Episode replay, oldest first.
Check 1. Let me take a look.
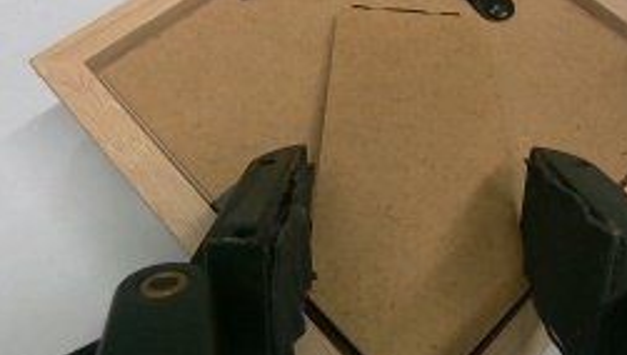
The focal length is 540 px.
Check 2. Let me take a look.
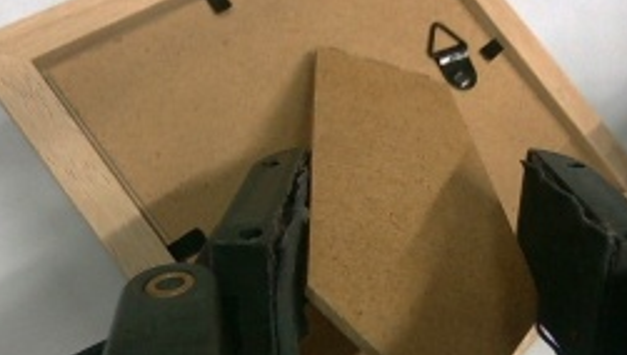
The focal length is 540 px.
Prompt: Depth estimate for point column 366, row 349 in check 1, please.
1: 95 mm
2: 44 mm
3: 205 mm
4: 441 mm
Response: 1: 95 mm

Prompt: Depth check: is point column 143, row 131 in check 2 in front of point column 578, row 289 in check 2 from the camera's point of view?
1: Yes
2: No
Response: 2: No

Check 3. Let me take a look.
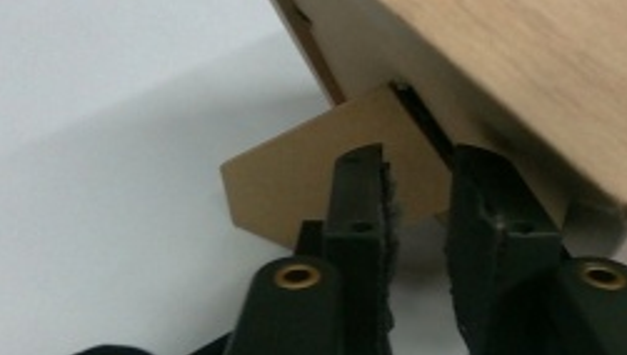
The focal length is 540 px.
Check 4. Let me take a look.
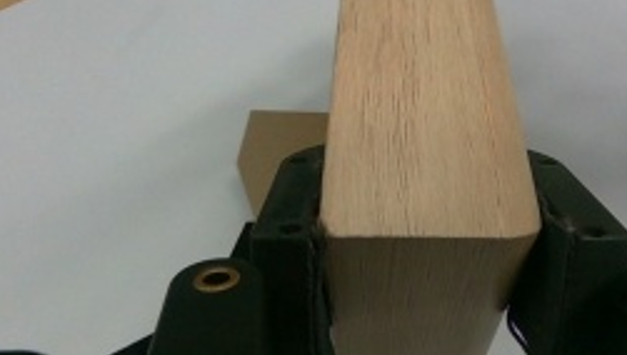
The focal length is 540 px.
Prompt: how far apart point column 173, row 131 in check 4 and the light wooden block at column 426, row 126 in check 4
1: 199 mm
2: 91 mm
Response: 1: 199 mm

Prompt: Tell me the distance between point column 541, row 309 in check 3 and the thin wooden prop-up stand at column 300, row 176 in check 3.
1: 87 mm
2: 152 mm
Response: 1: 87 mm

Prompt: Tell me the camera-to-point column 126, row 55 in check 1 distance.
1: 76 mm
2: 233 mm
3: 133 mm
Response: 3: 133 mm

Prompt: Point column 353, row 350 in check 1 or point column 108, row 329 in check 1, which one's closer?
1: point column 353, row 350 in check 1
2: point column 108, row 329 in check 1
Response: 2: point column 108, row 329 in check 1

